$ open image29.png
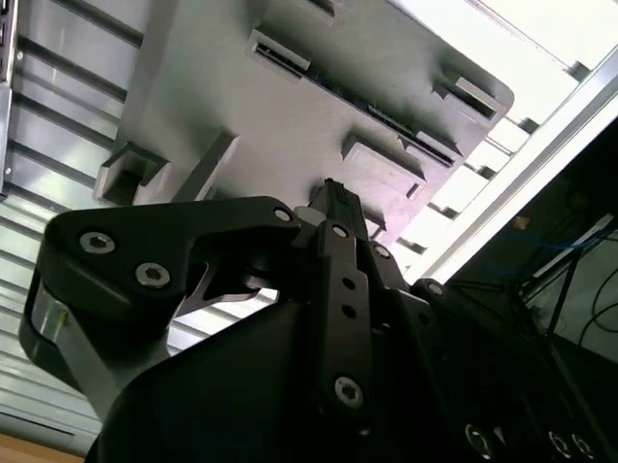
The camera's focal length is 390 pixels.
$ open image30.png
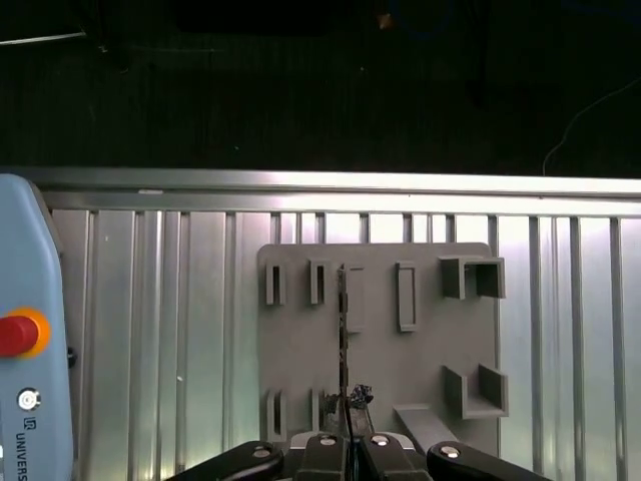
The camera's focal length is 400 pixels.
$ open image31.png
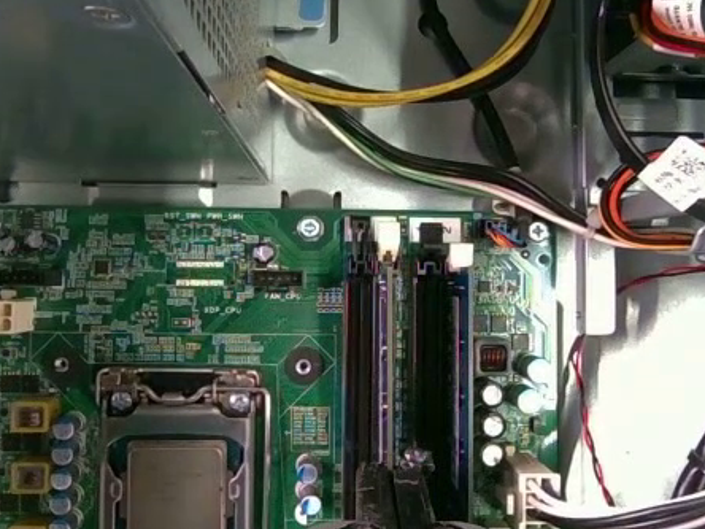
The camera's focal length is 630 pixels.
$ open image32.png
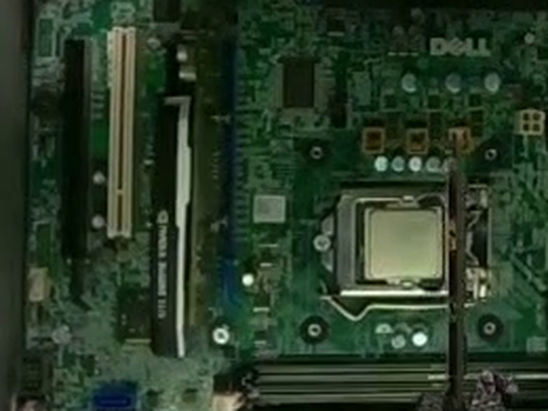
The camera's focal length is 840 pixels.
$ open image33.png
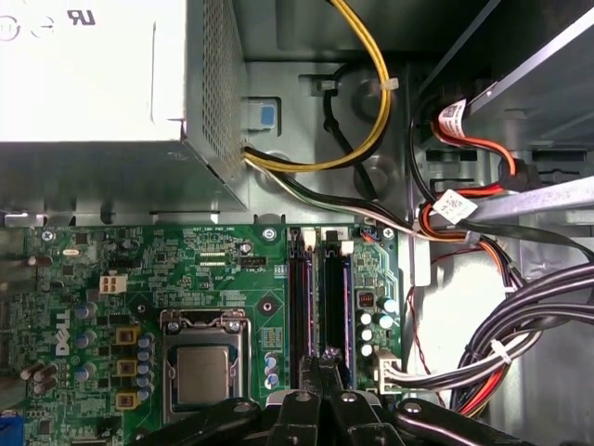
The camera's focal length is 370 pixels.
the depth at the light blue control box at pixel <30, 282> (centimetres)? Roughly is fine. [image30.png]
Looks like 30 cm.
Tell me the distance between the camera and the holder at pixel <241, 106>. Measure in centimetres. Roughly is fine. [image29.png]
Estimated at 25 cm.
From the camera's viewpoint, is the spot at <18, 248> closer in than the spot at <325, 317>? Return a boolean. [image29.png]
False
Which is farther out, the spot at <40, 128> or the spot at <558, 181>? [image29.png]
The spot at <558, 181> lies farther out.
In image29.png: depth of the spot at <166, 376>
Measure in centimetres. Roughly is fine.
About 6 cm.
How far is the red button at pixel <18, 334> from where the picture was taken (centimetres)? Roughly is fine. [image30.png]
Close to 28 cm.
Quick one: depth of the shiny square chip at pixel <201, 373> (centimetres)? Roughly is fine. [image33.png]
Close to 21 cm.
